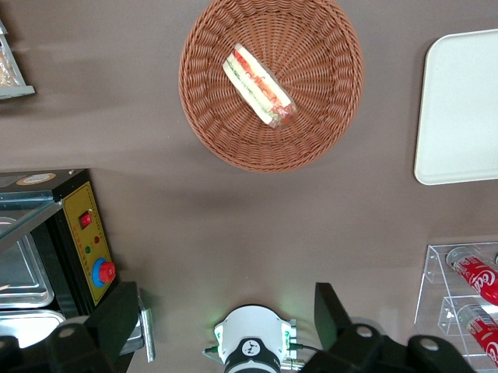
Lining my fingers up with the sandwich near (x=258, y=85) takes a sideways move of 25 millimetres right.
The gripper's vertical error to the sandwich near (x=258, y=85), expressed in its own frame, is 159 millimetres up.
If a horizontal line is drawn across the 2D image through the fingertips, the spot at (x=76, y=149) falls above it.
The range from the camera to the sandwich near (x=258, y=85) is 445 millimetres.
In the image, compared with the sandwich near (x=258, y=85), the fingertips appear lower.
